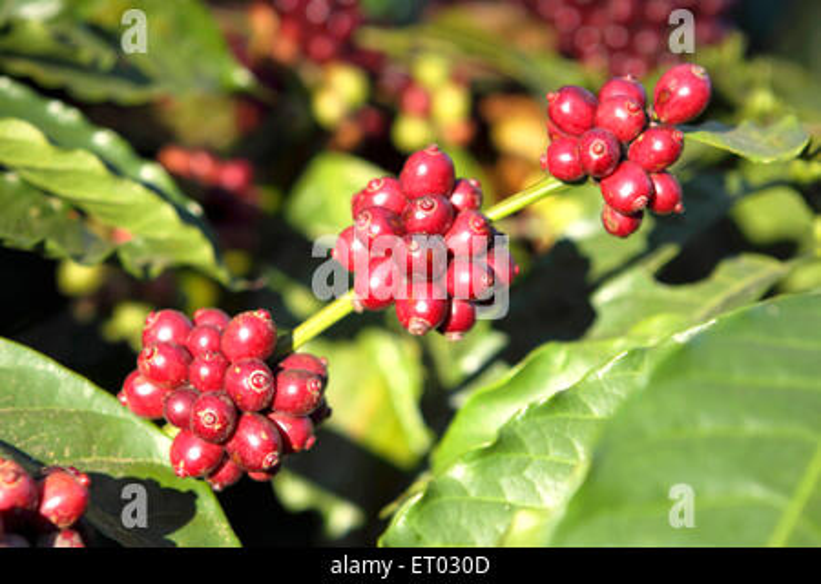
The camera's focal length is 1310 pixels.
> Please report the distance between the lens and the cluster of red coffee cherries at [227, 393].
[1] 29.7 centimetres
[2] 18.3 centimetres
1
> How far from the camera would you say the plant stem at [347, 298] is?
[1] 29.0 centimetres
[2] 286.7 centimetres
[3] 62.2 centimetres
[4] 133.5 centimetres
1
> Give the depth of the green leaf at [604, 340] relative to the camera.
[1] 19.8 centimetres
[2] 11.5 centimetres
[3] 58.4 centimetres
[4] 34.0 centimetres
4
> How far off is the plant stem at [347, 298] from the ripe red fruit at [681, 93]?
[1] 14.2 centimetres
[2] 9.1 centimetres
2
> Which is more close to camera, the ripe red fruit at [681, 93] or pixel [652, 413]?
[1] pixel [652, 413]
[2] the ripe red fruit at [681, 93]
1
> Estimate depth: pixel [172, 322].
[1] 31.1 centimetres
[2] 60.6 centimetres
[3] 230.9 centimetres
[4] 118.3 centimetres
1
